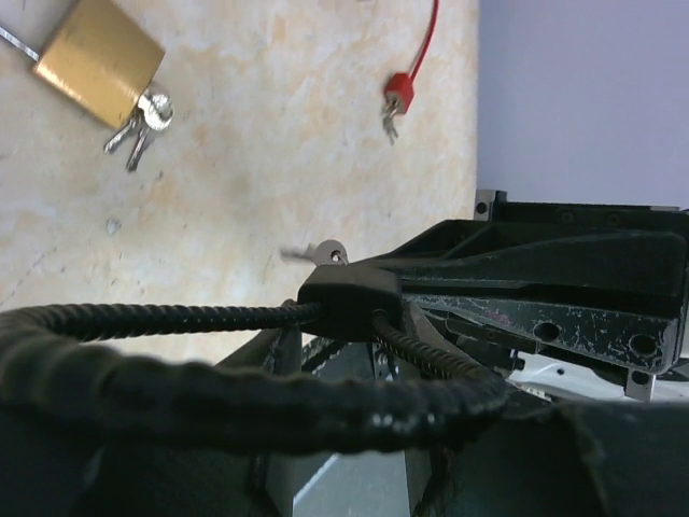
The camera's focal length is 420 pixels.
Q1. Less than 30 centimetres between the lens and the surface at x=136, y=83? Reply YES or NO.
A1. YES.

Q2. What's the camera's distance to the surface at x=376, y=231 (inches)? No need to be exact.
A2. The camera is 19 inches from the surface at x=376, y=231.

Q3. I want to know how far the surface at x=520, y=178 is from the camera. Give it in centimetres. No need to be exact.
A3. Roughly 70 centimetres from the viewpoint.

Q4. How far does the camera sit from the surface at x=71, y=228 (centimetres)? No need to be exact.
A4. Approximately 23 centimetres.

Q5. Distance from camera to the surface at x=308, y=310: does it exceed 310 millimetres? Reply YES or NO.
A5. NO.

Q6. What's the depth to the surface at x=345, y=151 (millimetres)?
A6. 414 millimetres, roughly.

